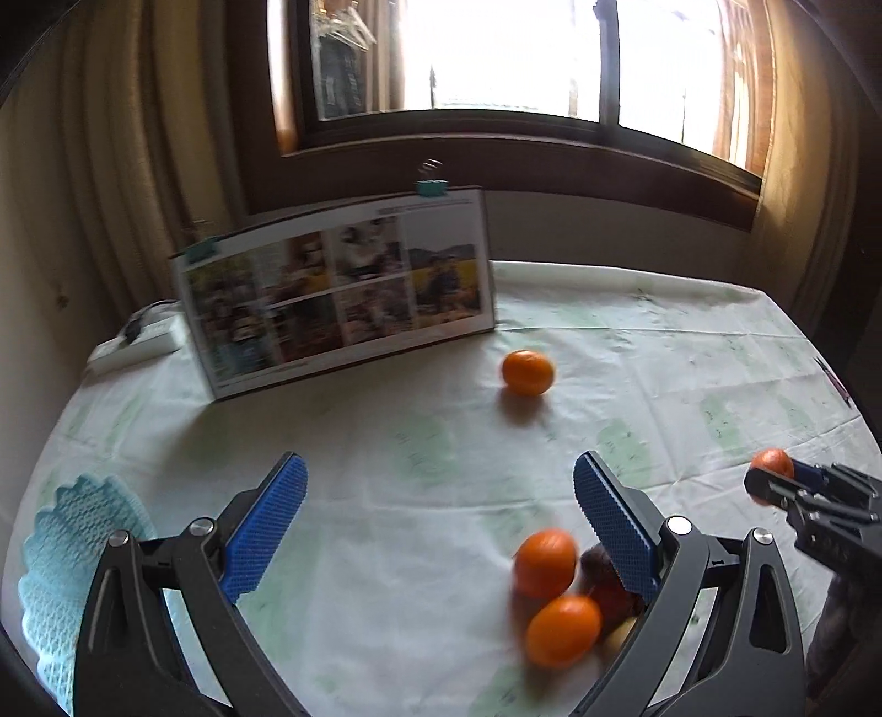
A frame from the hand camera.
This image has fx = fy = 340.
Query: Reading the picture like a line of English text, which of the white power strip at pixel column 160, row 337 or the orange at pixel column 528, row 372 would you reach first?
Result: The white power strip.
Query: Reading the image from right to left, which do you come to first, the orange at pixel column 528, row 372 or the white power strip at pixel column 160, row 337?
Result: The orange.
